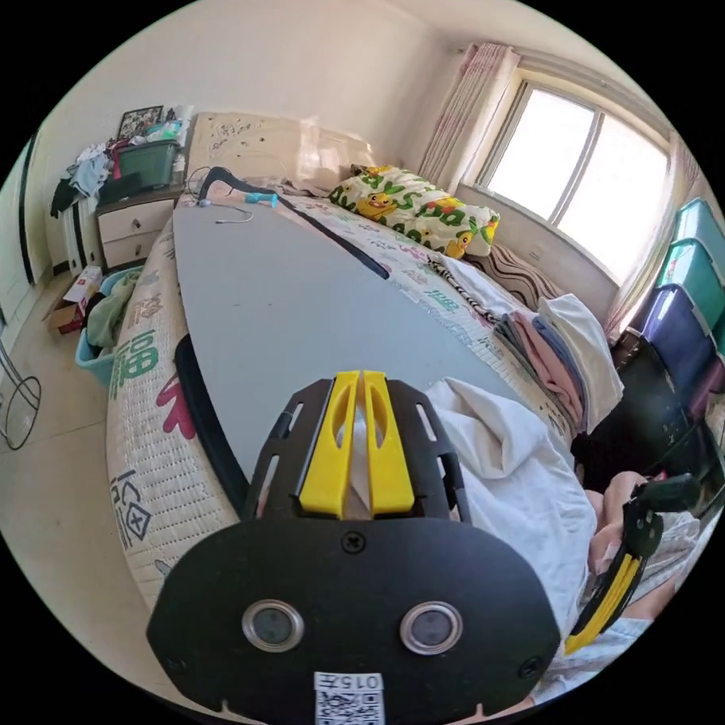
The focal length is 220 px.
Between point (x=425, y=362) and point (x=217, y=416), the one that comes first in depth is point (x=217, y=416).
Seen from the camera, point (x=304, y=170) lies at a depth of 156.2 centimeters.
Point (x=197, y=474) and point (x=366, y=323) sit about 35.3 centimeters from each other.
Measured from the camera, the farther of point (x=197, y=474) and point (x=494, y=252) is point (x=494, y=252).
Between point (x=198, y=316) and point (x=366, y=323), the one lying at greater depth is point (x=366, y=323).
